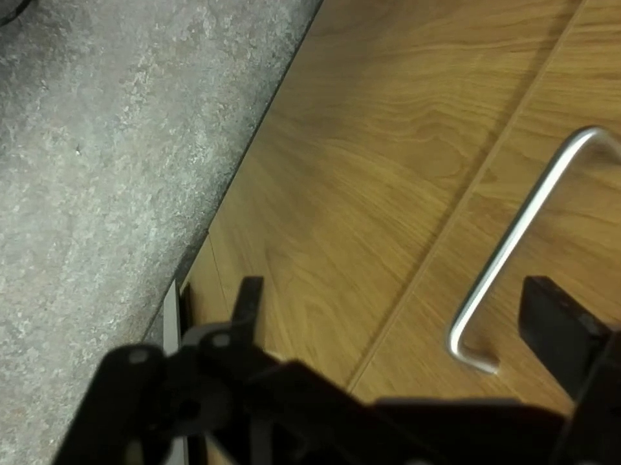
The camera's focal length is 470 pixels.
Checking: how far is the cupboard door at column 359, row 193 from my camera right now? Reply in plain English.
Seen from the camera, the cupboard door at column 359, row 193 lies at a depth of 406 mm.
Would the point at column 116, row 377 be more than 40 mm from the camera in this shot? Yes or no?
Yes.
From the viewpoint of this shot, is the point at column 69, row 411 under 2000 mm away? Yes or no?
Yes.
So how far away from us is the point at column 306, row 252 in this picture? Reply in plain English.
The point at column 306, row 252 has a depth from the camera of 449 mm.
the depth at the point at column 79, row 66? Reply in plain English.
The z-distance from the camera to the point at column 79, row 66 is 785 mm.
